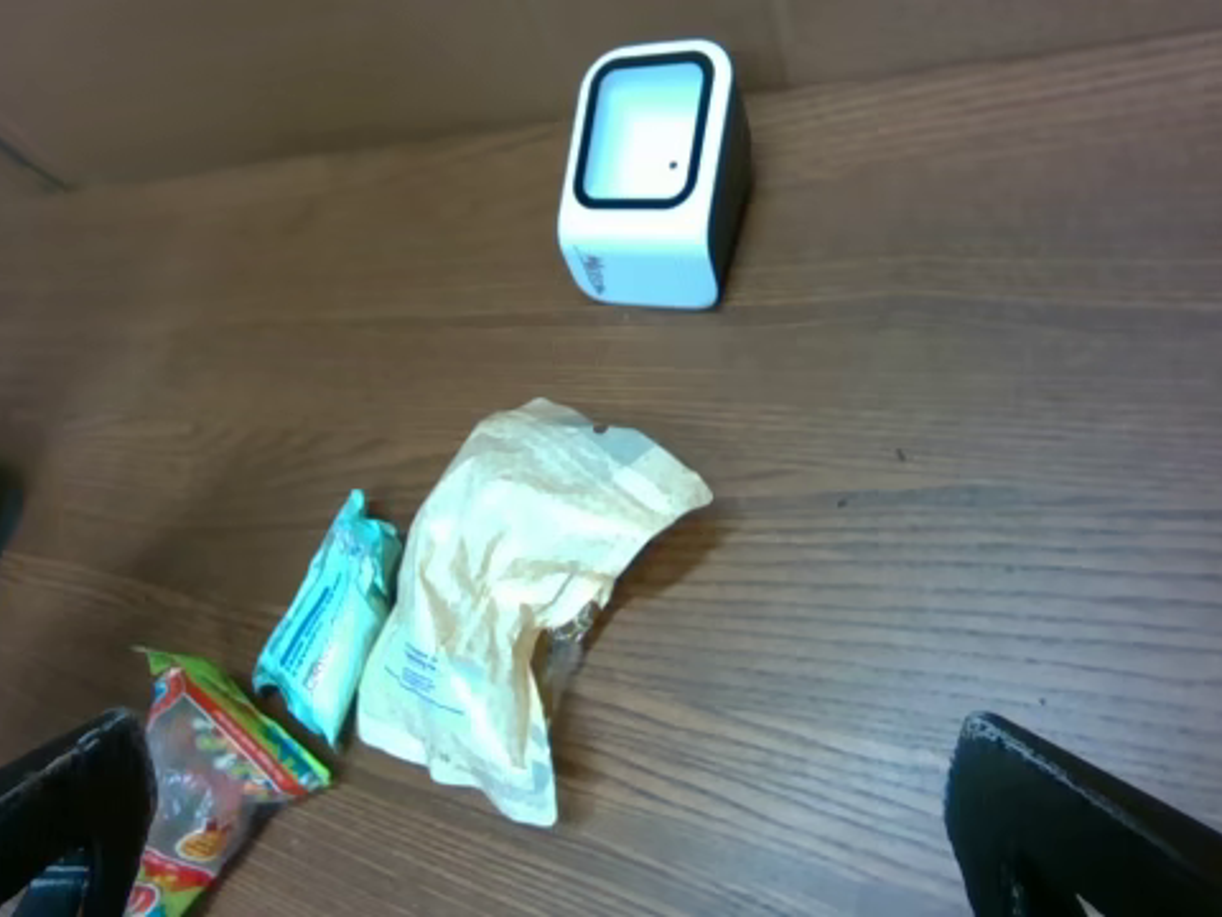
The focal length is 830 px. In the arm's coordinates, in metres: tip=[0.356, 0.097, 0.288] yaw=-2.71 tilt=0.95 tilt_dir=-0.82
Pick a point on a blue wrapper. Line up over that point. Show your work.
Blue wrapper: pixel (311, 661)
Going straight down, the gripper lands at: (830, 828)
Error right in the image ≈ -0.257 m
Error up in the image ≈ 0.083 m
Image right, in the arm's axes = (cos(yaw), sin(yaw)) = (cos(-2.71), sin(-2.71)) = (-0.908, -0.418)
Image up, in the arm's axes = (-sin(yaw), cos(yaw)) = (0.418, -0.908)
Move = error right × image right + error up × image up = -0.257 × (-0.908, -0.418) + 0.083 × (0.418, -0.908) = (0.268, 0.032) m
Goal = tip + move = (0.356, 0.097) + (0.268, 0.032) = (0.624, 0.129) m
Distance to move = √(0.268² + 0.032²) = 0.270 m
Already lined up (within 0.02 m)? 0.270 ≥ 0.02, so no
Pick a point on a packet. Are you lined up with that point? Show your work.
Packet: pixel (561, 487)
Going straight down, the gripper lands at: (830, 828)
Error right in the image ≈ -0.100 m
Error up in the image ≈ 0.149 m
Image right, in the arm's axes = (cos(yaw), sin(yaw)) = (cos(-2.71), sin(-2.71)) = (-0.908, -0.418)
Image up, in the arm's axes = (-sin(yaw), cos(yaw)) = (0.418, -0.908)
Move = error right × image right + error up × image up = -0.100 × (-0.908, -0.418) + 0.149 × (0.418, -0.908) = (0.153, -0.093) m
Goal = tip + move = (0.356, 0.097) + (0.153, -0.093) = (0.509, 0.004) m
Distance to move = √(0.153² + (-0.093)²) = 0.179 m
Lined up (within 0.02 m)? 0.179 ≥ 0.02, so no
